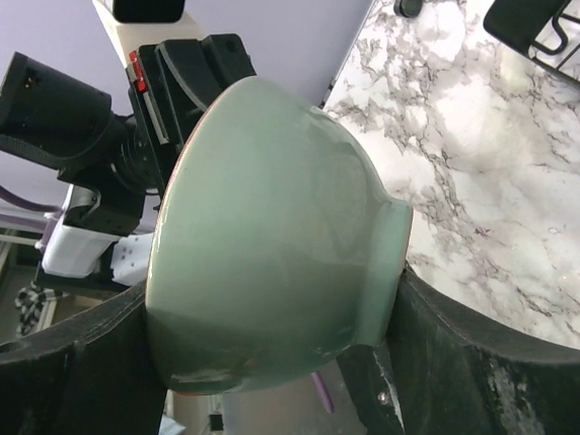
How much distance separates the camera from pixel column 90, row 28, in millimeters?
537
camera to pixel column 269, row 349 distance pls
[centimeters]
10.8
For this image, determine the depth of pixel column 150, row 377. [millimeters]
108
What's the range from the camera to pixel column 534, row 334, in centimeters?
26.7
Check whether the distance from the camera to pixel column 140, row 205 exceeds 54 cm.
no
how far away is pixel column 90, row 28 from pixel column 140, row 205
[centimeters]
35.0
